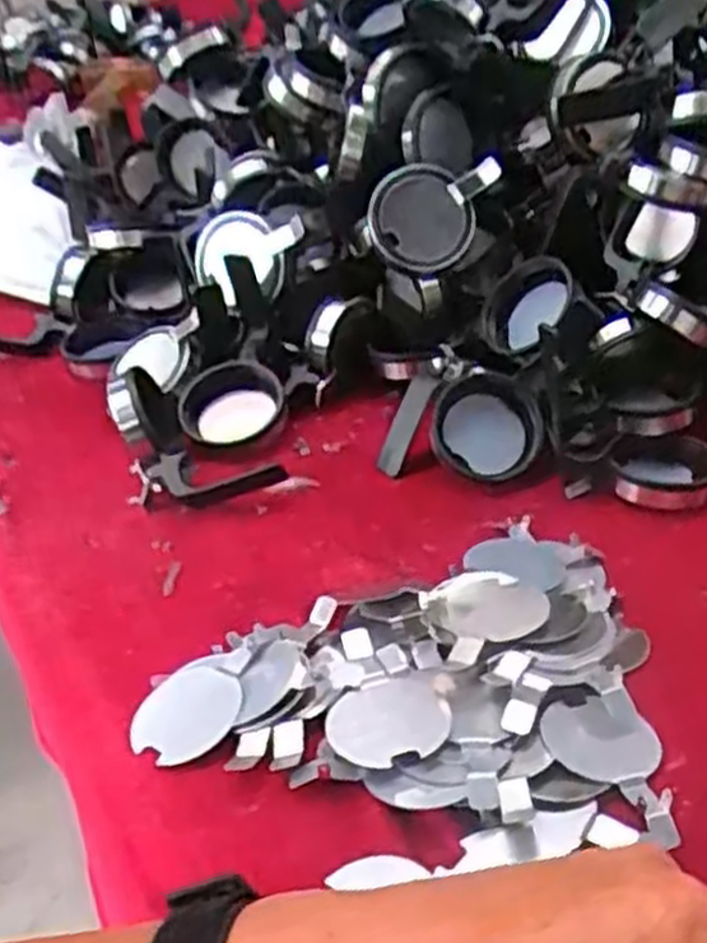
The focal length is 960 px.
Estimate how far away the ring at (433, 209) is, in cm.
65.7
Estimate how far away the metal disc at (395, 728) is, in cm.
43.7
